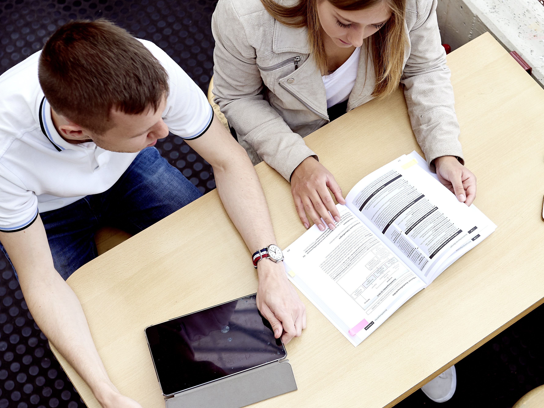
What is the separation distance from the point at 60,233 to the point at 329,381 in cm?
90

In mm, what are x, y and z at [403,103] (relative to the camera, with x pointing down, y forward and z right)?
(-276, 2128, 363)

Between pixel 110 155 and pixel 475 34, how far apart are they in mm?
1233

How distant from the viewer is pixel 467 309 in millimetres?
1791

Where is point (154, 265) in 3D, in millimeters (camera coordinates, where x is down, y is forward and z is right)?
(152, 1938, -282)

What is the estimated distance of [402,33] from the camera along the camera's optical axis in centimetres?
199

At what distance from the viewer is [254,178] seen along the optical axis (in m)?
2.01

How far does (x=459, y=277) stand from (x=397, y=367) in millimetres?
276

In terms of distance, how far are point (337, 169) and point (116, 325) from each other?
67cm

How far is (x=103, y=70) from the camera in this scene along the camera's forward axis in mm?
1628

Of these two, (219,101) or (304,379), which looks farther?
(219,101)

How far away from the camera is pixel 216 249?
1.95 m

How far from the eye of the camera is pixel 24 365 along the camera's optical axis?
280cm

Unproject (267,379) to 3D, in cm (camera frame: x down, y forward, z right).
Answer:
(40, 177, -1)

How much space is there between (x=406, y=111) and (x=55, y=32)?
2.94 ft

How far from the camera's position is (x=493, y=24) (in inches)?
94.2

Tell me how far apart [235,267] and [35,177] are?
506 mm

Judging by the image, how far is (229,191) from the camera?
1.98m

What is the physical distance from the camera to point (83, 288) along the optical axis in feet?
6.31

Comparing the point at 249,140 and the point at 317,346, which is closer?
the point at 317,346
